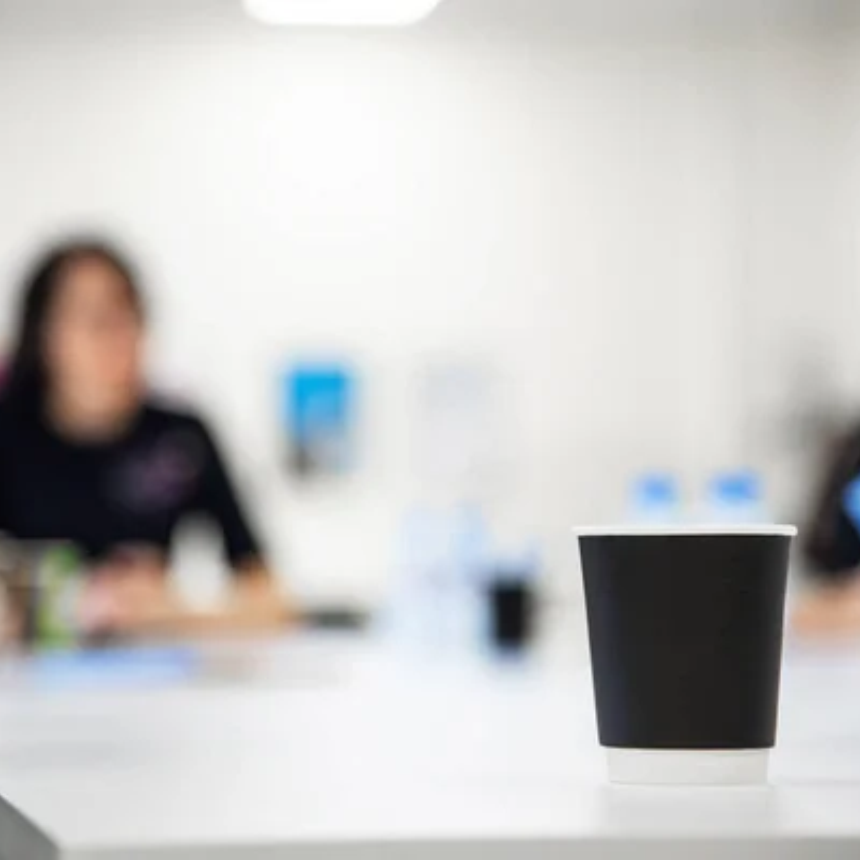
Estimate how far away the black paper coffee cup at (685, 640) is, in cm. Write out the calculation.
Opposite edges: (685, 529), (685, 784)
Actual size: about 10.9 cm
Apparent size = 784 - 529 = 255 px
Focal length: about 3280 px
Distance from the camera = focal length * actual size / apparent size = 3280 * 10.9 / 255 = 140.2 cm
